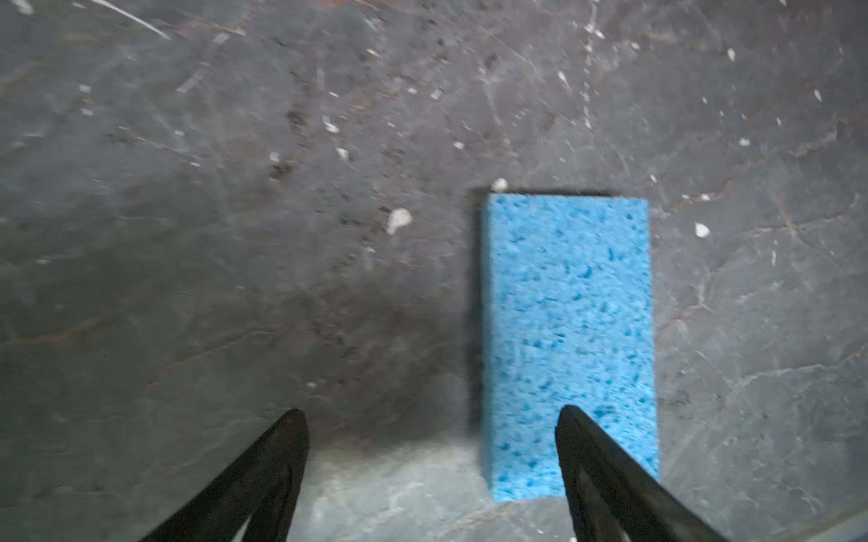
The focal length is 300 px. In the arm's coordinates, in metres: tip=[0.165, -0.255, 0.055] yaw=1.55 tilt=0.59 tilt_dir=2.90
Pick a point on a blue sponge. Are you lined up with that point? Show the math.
Blue sponge: at (568, 262)
Spot straight below the gripper: (419, 389)
Offset right in the picture ≈ 0.064 m
Offset up in the picture ≈ 0.052 m
Picture right, in the arm's axes = (cos(yaw), sin(yaw)) = (cos(1.55), sin(1.55)) = (0.021, 1.000)
Picture up, in the arm's axes = (-sin(yaw), cos(yaw)) = (-1.000, 0.021)
Move = offset right × picture right + offset up × picture up = 0.064 × (0.021, 1.000) + 0.052 × (-1.000, 0.021) = (-0.051, 0.065) m
Goal = tip + move = (0.165, -0.255) + (-0.051, 0.065) = (0.114, -0.190) m
Distance to move = √((-0.051)² + 0.065²) = 0.083 m
Lined up (within 0.02 m)? 0.083 ≥ 0.02, so no
